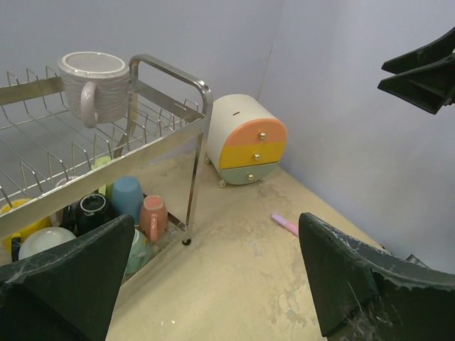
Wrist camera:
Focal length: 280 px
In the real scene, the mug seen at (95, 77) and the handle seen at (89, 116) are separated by 57 millimetres, point to point.
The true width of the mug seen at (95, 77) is 98 millimetres.
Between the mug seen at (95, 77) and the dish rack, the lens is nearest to the mug.
